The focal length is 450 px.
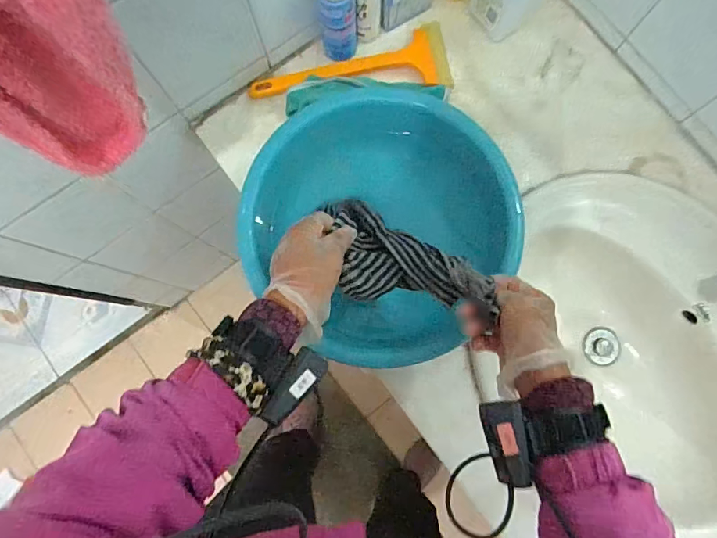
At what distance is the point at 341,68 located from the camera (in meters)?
0.686

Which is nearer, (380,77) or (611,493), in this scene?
(611,493)

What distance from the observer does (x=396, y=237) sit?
1.628ft

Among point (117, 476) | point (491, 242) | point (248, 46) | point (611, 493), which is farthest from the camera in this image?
point (248, 46)

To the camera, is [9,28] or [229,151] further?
[229,151]

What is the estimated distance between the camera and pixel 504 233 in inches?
21.97

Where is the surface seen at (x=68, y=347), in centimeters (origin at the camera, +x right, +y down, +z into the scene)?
(-81.3, 22.1, 127.8)

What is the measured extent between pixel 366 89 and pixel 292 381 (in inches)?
16.66

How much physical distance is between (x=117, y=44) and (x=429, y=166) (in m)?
0.386

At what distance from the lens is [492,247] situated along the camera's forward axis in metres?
0.568

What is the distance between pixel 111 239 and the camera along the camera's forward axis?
32.40 inches

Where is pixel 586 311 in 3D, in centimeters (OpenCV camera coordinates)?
(38.5, 7.1, 73.8)

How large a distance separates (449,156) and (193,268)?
37.21 inches

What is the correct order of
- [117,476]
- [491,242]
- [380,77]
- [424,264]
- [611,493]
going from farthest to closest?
[380,77]
[491,242]
[424,264]
[611,493]
[117,476]

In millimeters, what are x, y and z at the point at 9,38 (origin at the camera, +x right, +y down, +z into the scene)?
(-221, -146, 290)

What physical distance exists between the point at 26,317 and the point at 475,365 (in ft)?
4.191

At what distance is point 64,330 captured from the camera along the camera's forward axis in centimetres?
127.3

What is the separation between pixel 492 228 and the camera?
56.8 centimetres

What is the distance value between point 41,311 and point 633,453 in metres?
1.450

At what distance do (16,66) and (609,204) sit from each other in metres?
0.708

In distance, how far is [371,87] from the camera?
629mm

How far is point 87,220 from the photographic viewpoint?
73.5 cm

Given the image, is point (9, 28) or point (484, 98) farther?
point (484, 98)
